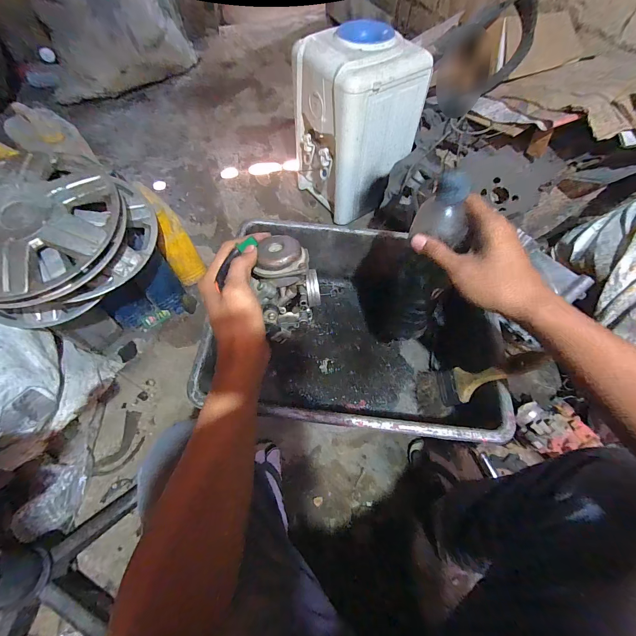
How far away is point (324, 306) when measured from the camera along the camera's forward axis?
56.2 centimetres

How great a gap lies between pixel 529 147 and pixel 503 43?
1.120ft

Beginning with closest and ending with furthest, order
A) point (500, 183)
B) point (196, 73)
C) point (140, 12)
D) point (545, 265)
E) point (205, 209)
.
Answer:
1. point (545, 265)
2. point (500, 183)
3. point (205, 209)
4. point (140, 12)
5. point (196, 73)

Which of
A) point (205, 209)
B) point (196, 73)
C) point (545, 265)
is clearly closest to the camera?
point (545, 265)

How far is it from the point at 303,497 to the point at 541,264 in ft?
2.337

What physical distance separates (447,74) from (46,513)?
160.9 centimetres

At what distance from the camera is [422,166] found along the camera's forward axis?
3.455 feet

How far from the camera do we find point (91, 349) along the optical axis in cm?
84.1

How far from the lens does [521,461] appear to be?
75.7cm

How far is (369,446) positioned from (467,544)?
27.4 centimetres

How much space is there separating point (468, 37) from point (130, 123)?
55.75 inches

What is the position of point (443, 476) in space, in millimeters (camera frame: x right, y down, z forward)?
(287, 363, 710)

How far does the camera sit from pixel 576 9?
3.490ft

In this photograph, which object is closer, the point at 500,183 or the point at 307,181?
the point at 500,183

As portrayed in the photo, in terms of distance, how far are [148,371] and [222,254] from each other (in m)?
0.701

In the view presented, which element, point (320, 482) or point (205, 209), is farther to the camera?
point (205, 209)

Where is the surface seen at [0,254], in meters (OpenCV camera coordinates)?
(-0.567, -0.113, 0.555)

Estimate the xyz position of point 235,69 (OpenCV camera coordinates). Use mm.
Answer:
(-437, -1322, 1651)

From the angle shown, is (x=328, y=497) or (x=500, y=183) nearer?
(x=328, y=497)

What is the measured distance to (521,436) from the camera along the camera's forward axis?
75.8cm

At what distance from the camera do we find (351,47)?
0.794m

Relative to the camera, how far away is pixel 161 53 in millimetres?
1516

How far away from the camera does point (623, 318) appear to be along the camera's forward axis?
72.7 cm
